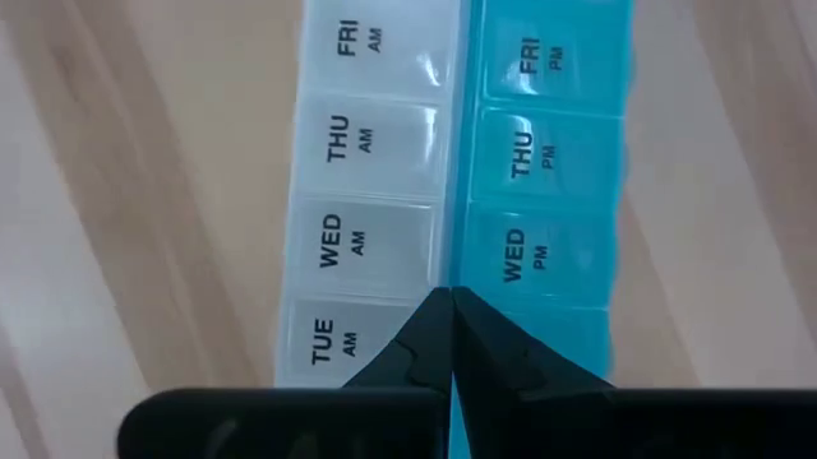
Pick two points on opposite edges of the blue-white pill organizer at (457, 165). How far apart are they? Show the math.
Physical span ≈ 8.9 cm
Edges: (291, 183), (617, 202)
Apparent span = √((617 - 291)² + (202 - 183)²) = 327 px
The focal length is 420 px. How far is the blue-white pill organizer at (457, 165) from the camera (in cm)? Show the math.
Depth = focal length × physical span / apparent span = 420 × 8.9 / 327 = 11.4 cm
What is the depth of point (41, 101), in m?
0.117
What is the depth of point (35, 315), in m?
0.119
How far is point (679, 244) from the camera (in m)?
0.130
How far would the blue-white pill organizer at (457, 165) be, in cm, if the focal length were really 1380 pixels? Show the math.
Depth = focal length × physical span / apparent span = 1380 × 8.9 / 327 = 37.6 cm
